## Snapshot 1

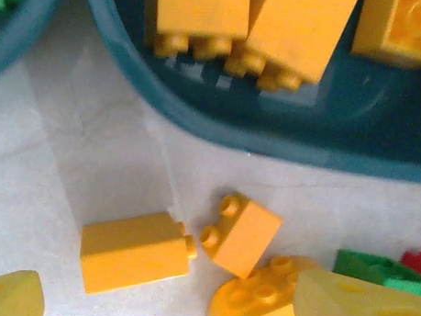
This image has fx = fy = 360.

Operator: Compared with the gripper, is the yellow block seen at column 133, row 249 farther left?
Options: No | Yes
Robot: Yes
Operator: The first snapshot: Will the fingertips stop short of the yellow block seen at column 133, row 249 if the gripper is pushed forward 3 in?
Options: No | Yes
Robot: No
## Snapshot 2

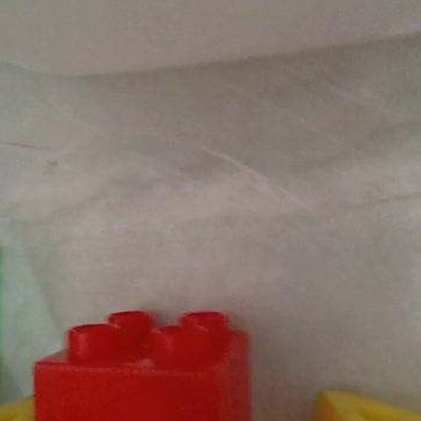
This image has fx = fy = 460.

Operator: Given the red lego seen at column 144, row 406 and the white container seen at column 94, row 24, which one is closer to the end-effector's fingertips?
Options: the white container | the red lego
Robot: the red lego
